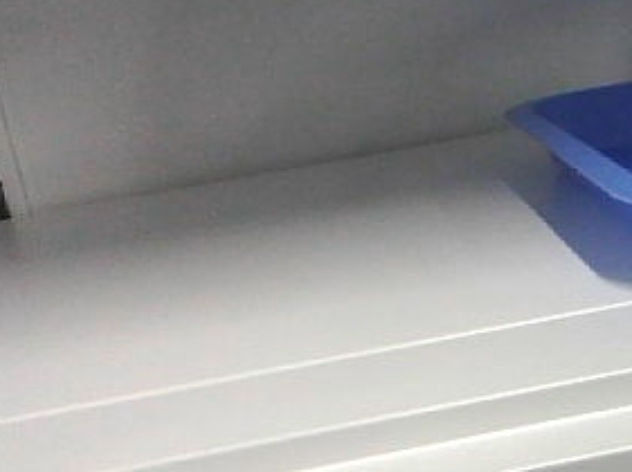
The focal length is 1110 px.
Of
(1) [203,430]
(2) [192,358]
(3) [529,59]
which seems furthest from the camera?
(3) [529,59]

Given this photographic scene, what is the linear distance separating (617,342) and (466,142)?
35.4 centimetres

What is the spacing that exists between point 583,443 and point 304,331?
12.9cm

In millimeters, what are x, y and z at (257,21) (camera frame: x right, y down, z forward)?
(-33, -125, 661)

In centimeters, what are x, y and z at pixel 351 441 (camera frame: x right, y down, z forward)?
(0.9, 5.3, 28.2)

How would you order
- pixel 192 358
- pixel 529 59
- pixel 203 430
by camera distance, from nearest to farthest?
1. pixel 203 430
2. pixel 192 358
3. pixel 529 59

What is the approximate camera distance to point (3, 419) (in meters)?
0.346

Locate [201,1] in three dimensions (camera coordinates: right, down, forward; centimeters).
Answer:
(-6.5, -13.5, 65.8)

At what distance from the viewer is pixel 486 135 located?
2.165ft

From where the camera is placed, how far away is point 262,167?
67.8 cm

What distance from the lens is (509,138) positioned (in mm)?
638

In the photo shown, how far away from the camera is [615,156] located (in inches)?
20.82

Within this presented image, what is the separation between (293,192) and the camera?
608 mm

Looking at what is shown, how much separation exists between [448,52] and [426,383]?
1.293ft

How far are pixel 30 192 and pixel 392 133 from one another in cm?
21.6

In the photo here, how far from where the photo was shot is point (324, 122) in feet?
2.211

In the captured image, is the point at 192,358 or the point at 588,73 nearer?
the point at 192,358

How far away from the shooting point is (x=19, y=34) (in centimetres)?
65.9

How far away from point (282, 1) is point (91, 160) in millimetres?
147

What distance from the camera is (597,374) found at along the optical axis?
11.03 inches

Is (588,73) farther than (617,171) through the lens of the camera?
Yes

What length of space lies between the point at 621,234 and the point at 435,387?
0.139m

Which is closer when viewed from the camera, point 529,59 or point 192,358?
point 192,358
